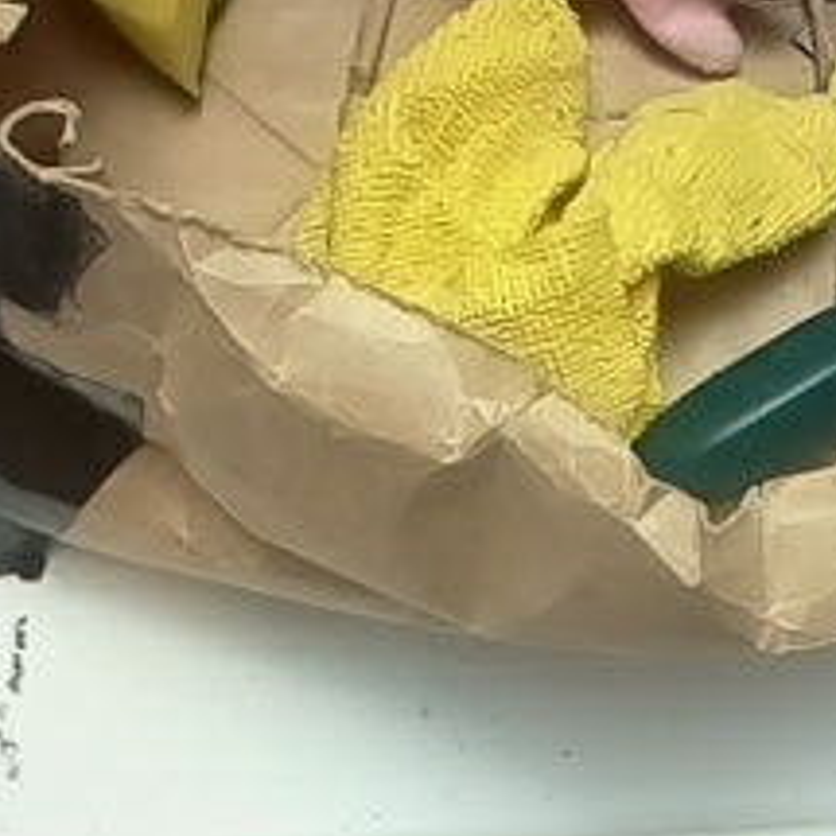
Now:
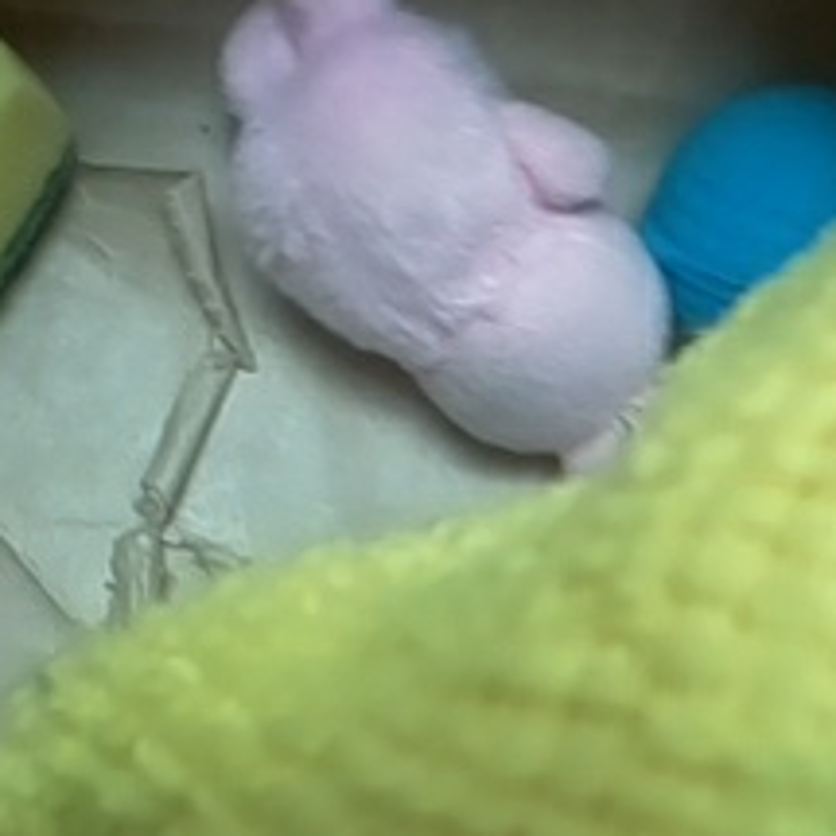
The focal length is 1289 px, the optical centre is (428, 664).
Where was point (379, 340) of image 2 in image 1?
out of view
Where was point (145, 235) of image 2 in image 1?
out of view
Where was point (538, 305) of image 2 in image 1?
out of view
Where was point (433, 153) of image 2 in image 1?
out of view
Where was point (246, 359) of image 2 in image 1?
out of view
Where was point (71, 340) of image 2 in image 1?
out of view
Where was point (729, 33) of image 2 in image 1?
out of view
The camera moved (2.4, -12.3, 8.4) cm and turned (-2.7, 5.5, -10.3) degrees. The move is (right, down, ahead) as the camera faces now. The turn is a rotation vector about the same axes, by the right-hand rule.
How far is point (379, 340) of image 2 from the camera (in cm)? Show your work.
In image 1: out of view, so can't triangulate
Depth by eye ~ 17.7 cm
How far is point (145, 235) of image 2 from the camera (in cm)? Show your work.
In image 1: out of view, so can't triangulate
Depth by eye ~ 19.4 cm
